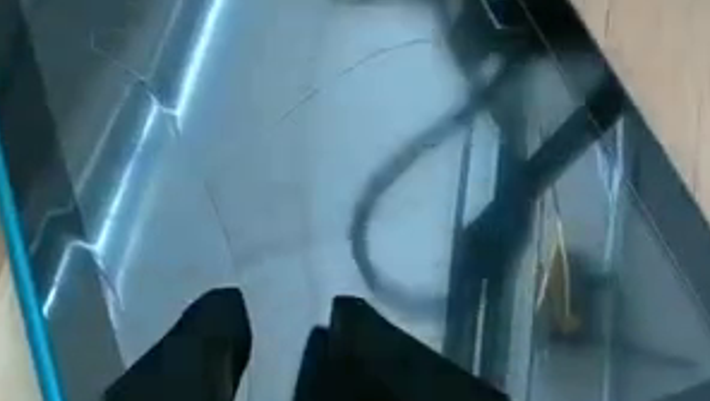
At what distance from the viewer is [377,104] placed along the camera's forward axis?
0.14 metres

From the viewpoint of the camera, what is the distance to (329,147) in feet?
0.44

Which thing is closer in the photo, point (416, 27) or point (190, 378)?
point (190, 378)

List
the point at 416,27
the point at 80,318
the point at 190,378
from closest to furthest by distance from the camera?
the point at 190,378
the point at 80,318
the point at 416,27

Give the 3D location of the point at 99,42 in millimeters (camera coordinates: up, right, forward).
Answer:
(27, -44, 129)

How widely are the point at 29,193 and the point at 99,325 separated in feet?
0.08

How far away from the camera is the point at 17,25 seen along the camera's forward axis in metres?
0.13

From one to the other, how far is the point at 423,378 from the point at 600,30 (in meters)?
0.11

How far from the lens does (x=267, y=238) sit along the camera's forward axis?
122 mm

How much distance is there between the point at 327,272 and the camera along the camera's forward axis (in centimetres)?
12.3

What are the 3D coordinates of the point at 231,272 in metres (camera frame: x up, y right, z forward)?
(-0.011, -0.019, 0.119)

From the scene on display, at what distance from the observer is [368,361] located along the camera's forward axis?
0.09m

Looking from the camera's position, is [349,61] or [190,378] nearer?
[190,378]

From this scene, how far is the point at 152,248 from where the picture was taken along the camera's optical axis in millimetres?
116

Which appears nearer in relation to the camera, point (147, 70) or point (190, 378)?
point (190, 378)

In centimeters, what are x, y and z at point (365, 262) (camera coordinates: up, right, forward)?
(-1.0, 0.1, 12.6)

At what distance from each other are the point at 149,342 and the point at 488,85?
79 mm

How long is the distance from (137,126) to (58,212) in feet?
0.07

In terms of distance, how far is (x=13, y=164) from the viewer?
0.382ft

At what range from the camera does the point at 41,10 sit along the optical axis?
128 millimetres

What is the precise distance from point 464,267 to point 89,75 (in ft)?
0.23

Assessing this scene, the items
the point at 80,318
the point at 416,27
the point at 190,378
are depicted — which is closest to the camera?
the point at 190,378
